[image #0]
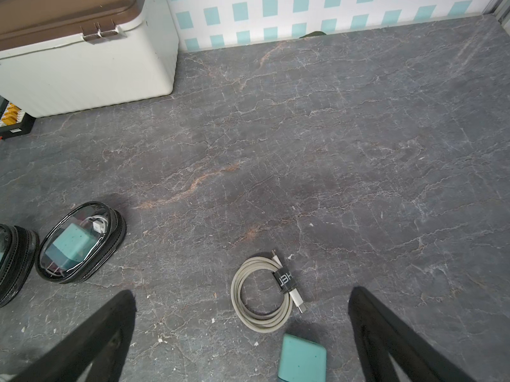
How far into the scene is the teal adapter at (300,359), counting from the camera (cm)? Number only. 21.0
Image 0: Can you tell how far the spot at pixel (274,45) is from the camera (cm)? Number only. 43.1
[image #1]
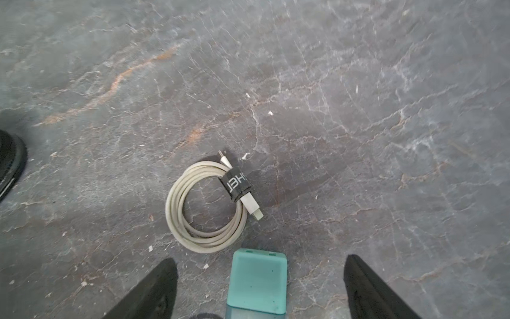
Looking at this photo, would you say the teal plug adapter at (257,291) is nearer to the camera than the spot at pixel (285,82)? Yes.
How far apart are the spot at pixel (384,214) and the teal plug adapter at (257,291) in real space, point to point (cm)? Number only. 11.8
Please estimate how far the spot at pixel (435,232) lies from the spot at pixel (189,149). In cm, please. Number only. 22.3
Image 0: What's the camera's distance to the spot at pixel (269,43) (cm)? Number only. 43.4
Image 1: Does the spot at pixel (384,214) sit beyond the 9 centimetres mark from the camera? Yes.
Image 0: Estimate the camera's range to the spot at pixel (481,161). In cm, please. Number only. 29.9
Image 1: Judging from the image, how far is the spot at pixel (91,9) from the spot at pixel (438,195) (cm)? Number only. 42.6
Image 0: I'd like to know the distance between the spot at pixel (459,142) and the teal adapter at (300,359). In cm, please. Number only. 33.2
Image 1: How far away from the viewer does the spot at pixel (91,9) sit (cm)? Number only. 25.6
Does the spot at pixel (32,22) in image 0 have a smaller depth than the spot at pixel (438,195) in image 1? No.
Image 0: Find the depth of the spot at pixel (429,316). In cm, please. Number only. 23.8
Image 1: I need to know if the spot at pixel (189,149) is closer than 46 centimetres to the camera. Yes.
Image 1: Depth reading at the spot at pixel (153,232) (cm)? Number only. 18.3
